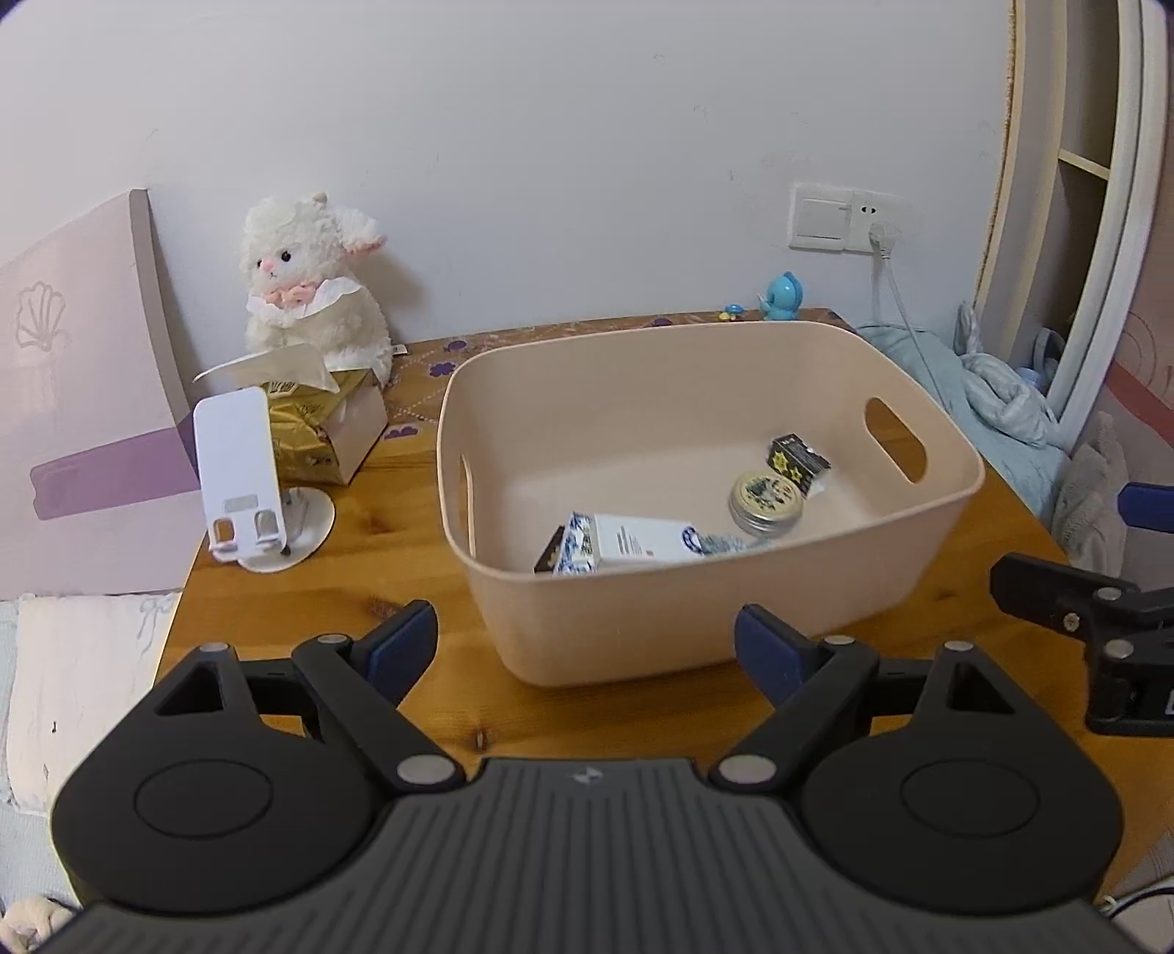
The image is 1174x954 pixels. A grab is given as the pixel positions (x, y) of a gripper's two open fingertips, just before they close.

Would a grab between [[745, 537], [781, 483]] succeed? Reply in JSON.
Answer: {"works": false, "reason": "blocked"}

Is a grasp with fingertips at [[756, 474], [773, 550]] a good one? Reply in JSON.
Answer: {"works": true}

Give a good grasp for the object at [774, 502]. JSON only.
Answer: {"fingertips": [[713, 497], [814, 523]]}

